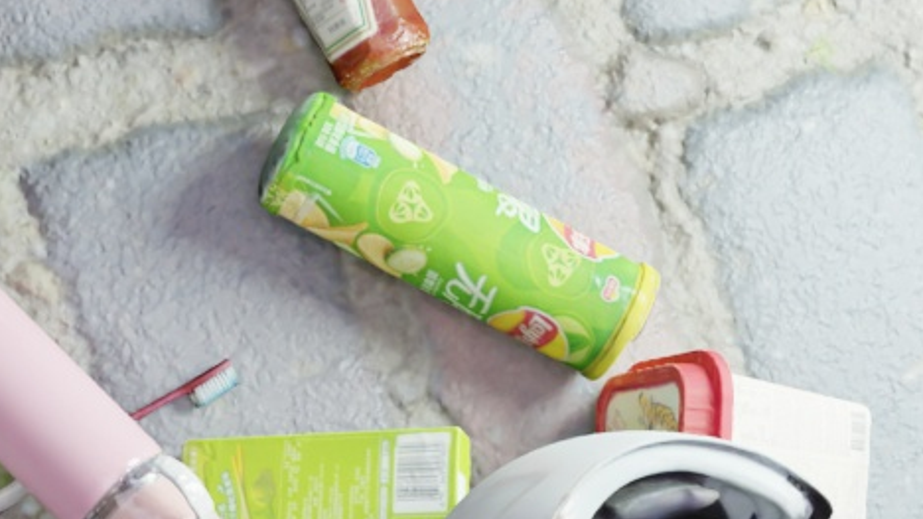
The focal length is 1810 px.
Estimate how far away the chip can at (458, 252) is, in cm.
99.2
